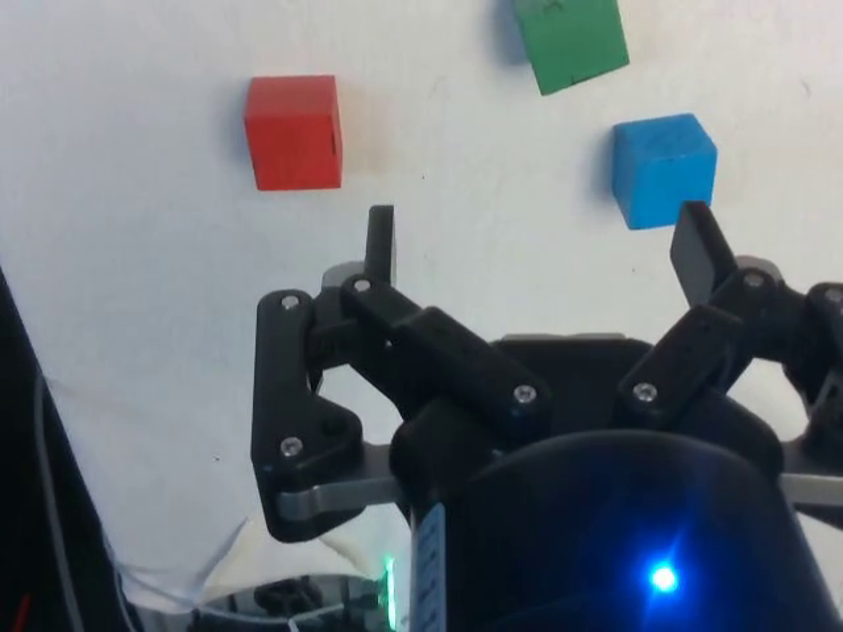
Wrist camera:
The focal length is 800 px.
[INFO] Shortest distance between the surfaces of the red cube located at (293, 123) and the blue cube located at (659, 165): 17.3 cm
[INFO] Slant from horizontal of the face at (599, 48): 2 deg
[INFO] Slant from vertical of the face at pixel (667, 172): 87 deg
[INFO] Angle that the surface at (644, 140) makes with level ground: 89 deg
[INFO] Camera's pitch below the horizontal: 50 deg
